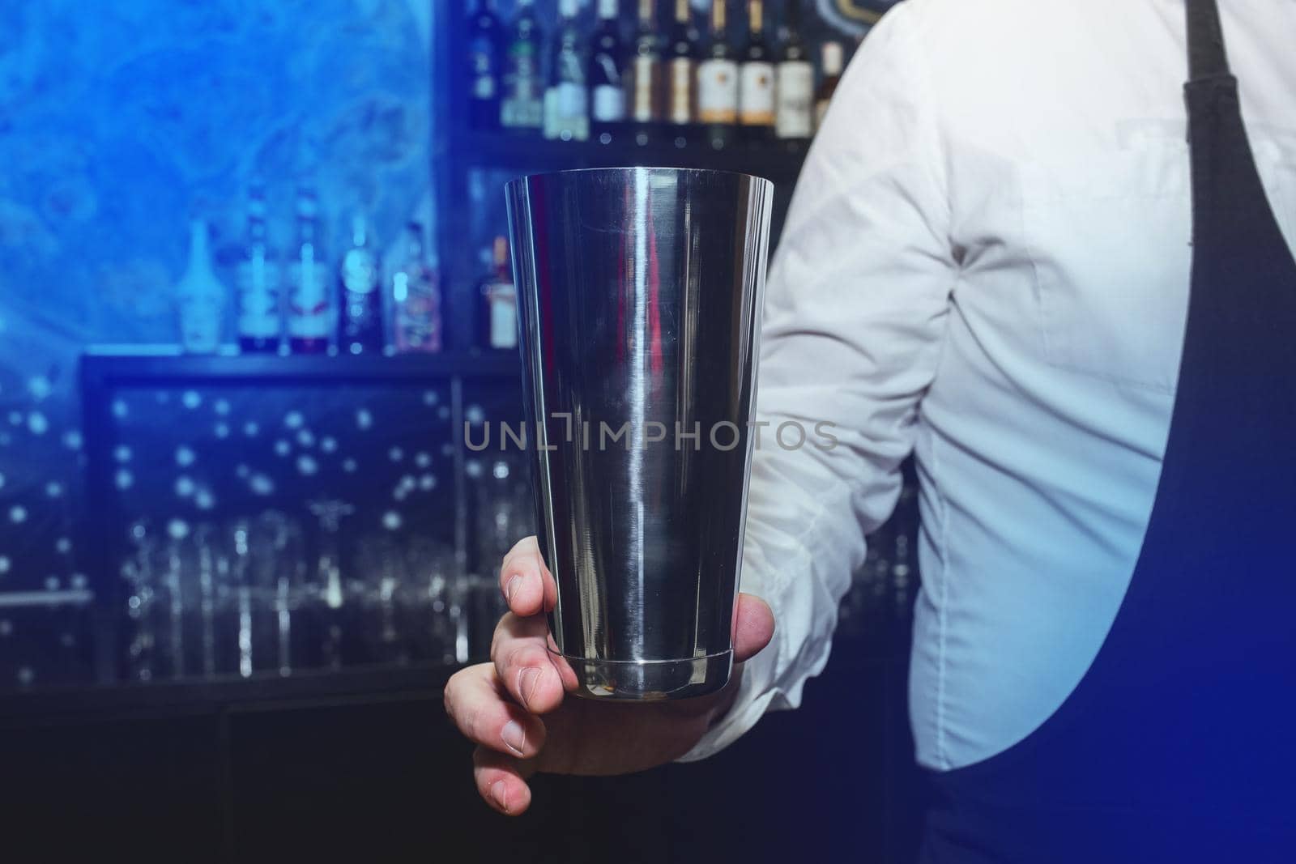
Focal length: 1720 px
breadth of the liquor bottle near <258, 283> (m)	0.08
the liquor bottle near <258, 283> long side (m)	0.30
